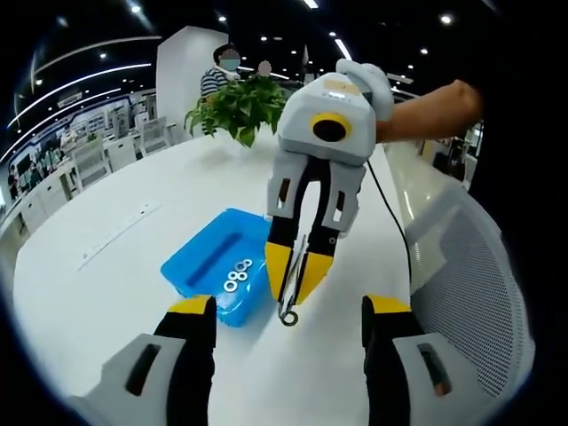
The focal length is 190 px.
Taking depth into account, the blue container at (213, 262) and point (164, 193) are 32 cm apart.
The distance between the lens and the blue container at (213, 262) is 28 cm.
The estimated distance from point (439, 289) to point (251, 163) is 66 cm.
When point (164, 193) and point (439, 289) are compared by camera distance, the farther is point (164, 193).
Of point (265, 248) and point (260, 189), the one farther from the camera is point (260, 189).
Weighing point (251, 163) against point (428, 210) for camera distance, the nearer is point (428, 210).
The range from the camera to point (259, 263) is 28 cm.
